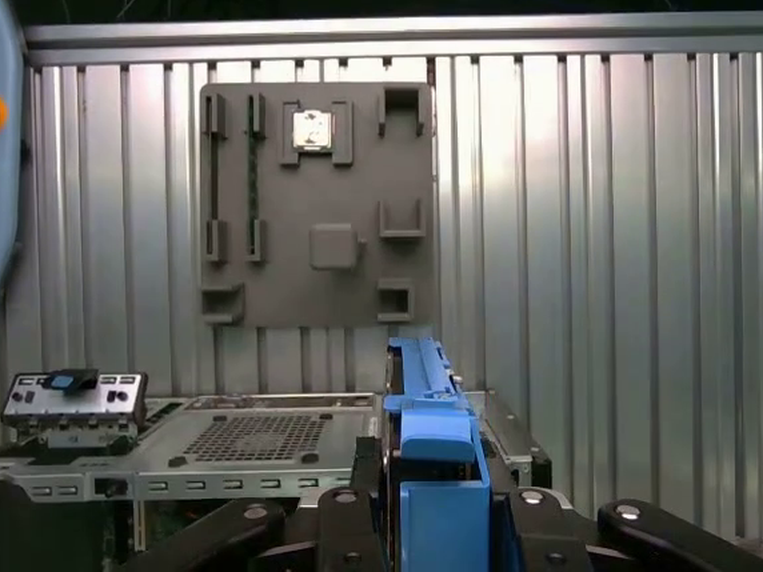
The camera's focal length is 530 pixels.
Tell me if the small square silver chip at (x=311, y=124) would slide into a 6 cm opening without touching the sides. yes
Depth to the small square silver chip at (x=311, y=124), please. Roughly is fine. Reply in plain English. The camera sees the small square silver chip at (x=311, y=124) at a depth of 46 cm.
